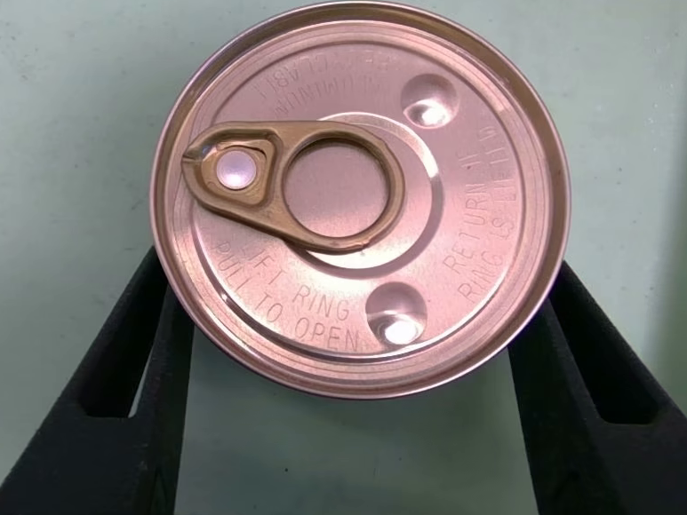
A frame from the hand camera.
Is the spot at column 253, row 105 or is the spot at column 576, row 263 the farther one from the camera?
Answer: spot at column 576, row 263
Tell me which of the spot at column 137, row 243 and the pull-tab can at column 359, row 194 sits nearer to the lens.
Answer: pull-tab can at column 359, row 194
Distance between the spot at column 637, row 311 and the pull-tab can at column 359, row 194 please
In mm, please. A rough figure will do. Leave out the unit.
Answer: 70
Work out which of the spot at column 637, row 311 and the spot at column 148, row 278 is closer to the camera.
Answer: spot at column 148, row 278
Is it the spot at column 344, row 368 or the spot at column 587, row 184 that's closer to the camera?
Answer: spot at column 344, row 368
